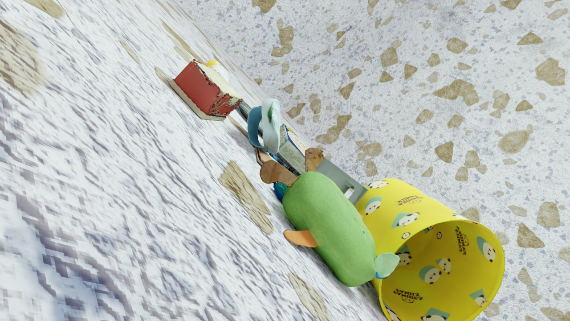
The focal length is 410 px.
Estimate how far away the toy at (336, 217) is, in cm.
64.7
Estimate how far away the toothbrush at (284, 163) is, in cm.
97.6
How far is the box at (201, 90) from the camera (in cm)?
74.7
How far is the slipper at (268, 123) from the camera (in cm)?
89.6
